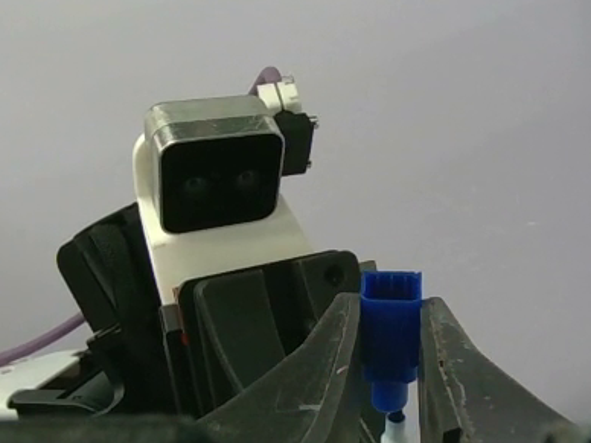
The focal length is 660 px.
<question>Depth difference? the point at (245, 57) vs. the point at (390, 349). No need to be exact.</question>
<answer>62 centimetres more distance.</answer>
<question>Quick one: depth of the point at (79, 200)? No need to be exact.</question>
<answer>I'd say 74 centimetres.</answer>
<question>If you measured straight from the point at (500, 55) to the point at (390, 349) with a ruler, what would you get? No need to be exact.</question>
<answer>Straight line: 74 centimetres.</answer>
